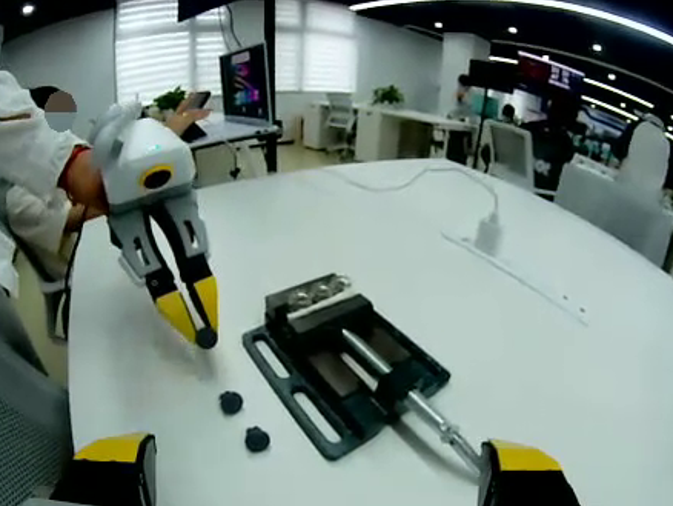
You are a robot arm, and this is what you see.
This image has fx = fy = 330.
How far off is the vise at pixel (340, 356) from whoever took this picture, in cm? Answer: 25.5 cm
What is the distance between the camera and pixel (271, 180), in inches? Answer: 29.3 in
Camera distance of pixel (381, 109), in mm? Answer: 3433 mm
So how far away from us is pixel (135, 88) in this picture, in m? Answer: 3.243 m
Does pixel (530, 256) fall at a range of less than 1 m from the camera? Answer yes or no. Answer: yes
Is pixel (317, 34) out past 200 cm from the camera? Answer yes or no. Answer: yes
